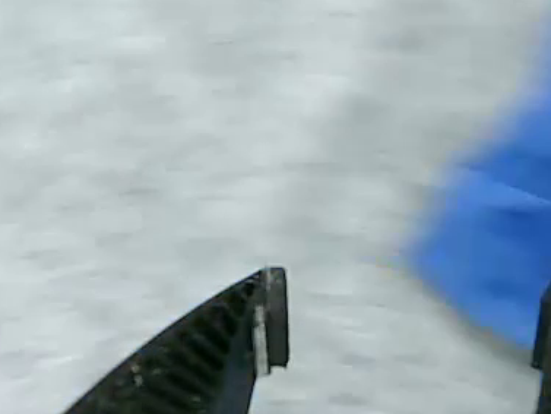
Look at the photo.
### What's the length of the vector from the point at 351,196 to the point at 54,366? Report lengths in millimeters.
113 millimeters

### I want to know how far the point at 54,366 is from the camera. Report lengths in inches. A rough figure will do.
9 inches

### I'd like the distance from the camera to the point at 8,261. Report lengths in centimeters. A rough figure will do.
22 centimeters

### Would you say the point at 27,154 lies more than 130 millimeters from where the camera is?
yes

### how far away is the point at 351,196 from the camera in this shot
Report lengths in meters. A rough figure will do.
0.22 meters

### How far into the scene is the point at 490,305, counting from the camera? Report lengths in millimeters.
225 millimeters

